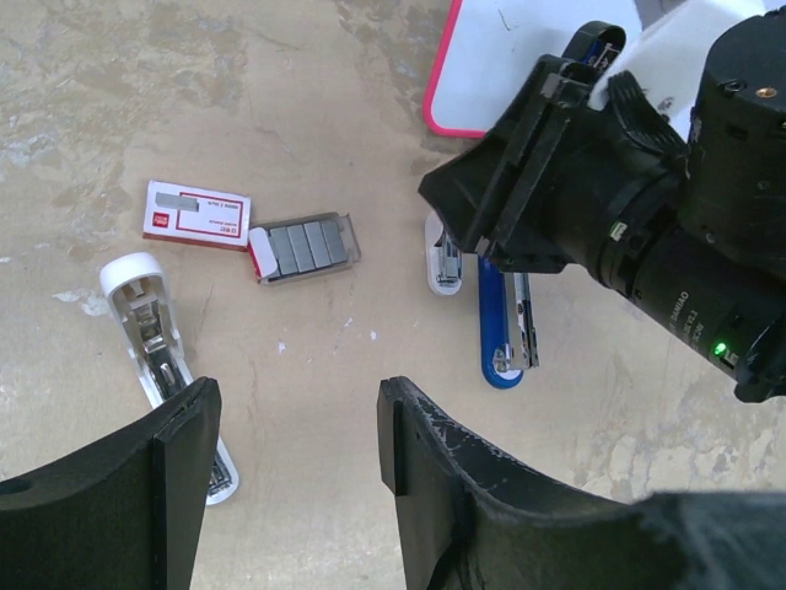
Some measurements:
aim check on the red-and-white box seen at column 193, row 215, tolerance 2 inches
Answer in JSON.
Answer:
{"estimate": false}
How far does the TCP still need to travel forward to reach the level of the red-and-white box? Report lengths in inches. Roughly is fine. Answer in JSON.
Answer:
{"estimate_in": 8}
